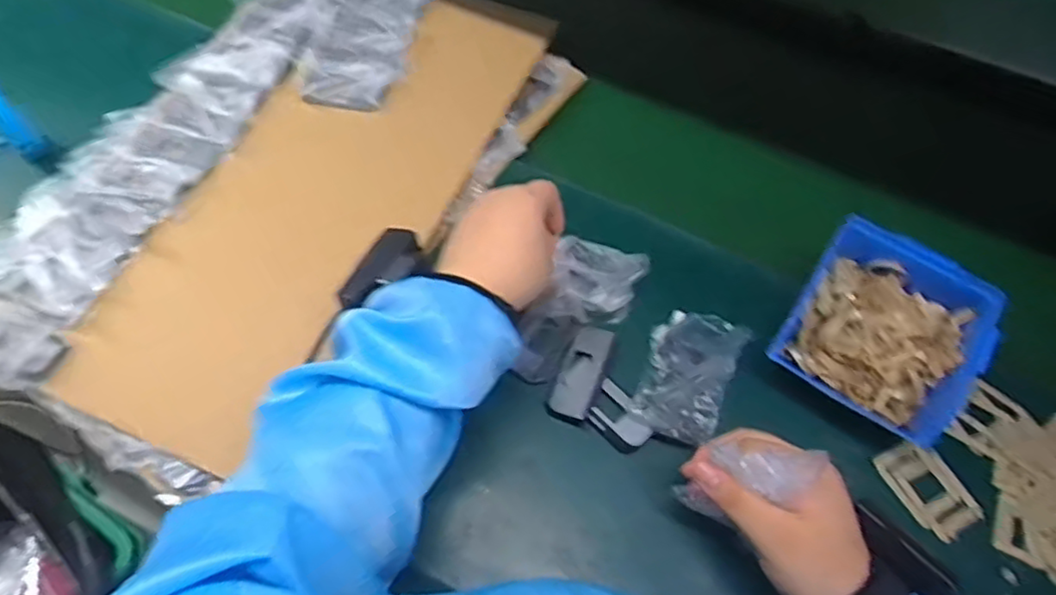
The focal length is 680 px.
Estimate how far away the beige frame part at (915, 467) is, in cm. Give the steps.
Edge pixels: (885, 450), (956, 539)
Actual size ≈ 8.0 cm
Apparent size = √((956 − 885)² + (539 − 450)²) = 114 px
Distance from the camera = focal length × actual size / apparent size = 680 × 8.0 / 114 = 47.7 cm
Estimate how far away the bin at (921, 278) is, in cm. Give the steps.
Edge pixels: (803, 287), (974, 388)
Actual size ≈ 14.8 cm
Apparent size = √((974 − 803)² + (388 − 287)²) = 199 px
Distance from the camera = focal length × actual size / apparent size = 680 × 14.8 / 199 = 50.6 cm
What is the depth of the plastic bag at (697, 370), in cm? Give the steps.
Edge pixels: (713, 314), (665, 437)
Actual size ≈ 9.9 cm
Apparent size = √((713 − 665)² + (437 − 314)²) = 132 px
Distance from the camera = focal length × actual size / apparent size = 680 × 9.9 / 132 = 51.0 cm
